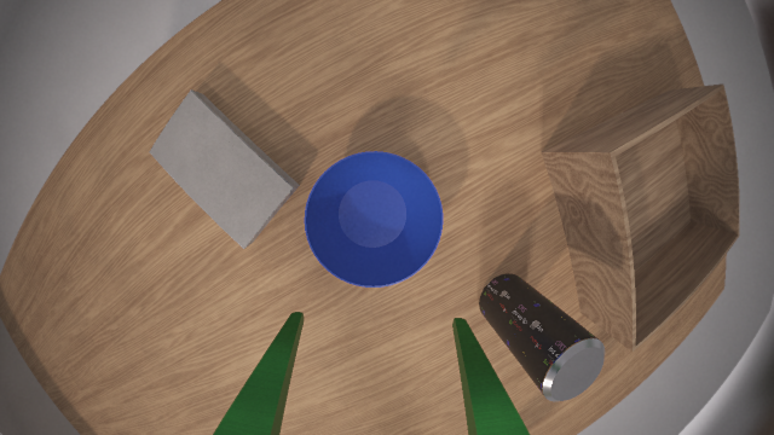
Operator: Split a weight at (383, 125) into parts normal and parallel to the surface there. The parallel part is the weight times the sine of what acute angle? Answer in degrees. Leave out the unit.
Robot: 0
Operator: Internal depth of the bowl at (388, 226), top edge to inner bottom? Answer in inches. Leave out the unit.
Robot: 1.3
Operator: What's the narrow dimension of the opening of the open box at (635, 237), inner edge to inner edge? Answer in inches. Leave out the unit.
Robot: 7.4
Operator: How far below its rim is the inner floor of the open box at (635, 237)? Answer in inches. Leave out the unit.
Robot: 3.5
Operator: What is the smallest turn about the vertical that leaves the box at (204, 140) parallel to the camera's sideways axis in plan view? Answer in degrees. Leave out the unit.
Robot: 43
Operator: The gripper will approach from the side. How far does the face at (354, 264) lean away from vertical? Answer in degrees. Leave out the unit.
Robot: 35
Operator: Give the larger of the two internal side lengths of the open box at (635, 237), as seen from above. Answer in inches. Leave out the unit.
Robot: 9.4
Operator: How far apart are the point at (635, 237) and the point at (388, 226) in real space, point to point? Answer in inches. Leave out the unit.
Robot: 11.9
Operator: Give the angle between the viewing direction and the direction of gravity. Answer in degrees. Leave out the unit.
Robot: 12
